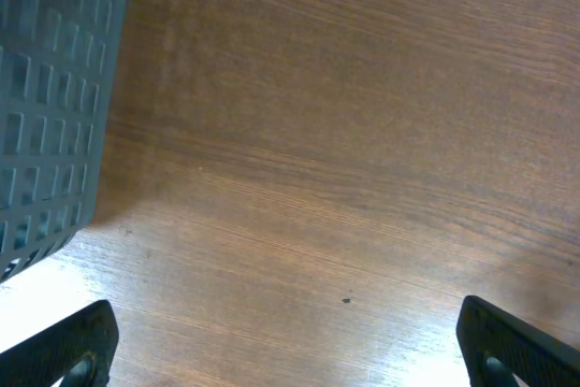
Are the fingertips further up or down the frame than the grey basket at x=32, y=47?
down
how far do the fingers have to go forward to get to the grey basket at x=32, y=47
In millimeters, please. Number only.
172
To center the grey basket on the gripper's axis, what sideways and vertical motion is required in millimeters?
left: 167 and up: 59
